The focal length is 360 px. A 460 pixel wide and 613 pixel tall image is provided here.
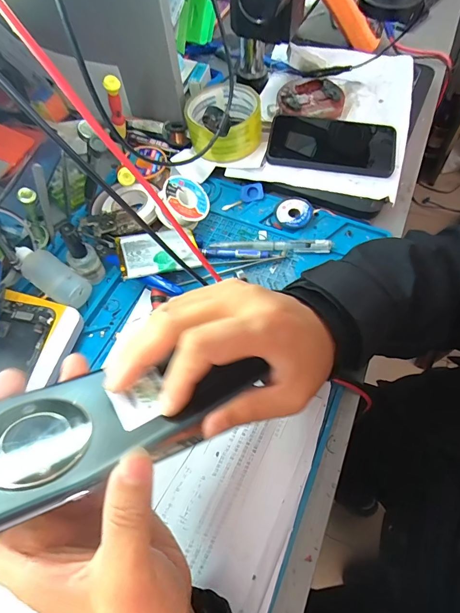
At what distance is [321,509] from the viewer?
0.282 m

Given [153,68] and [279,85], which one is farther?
[279,85]

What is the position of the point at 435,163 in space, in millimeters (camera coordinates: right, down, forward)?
(886, -613, 1521)

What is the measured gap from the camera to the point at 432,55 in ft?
1.860

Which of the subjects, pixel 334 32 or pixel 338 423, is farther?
pixel 334 32

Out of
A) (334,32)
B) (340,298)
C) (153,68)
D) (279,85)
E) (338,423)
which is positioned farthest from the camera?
(334,32)

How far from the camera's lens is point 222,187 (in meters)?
0.453

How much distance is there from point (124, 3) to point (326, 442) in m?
0.478

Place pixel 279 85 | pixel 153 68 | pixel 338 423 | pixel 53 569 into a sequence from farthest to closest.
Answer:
pixel 279 85 > pixel 153 68 > pixel 338 423 > pixel 53 569

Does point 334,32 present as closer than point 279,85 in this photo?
No

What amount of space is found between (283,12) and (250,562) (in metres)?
0.519

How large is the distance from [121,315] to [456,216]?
1482 millimetres

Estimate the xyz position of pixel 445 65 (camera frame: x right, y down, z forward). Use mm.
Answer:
(342, -381, 561)

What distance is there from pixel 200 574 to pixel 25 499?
16.8 cm

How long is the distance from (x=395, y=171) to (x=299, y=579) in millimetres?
429

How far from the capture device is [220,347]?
185 millimetres

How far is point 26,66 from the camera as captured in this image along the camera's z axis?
0.488m

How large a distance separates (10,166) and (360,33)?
53.2 cm

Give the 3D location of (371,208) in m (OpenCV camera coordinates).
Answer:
(0.162, -0.112, 0.407)

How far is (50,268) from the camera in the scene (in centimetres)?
37.1

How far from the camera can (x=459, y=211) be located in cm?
138.9

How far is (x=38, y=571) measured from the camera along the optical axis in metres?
0.162

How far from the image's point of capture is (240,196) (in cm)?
44.3
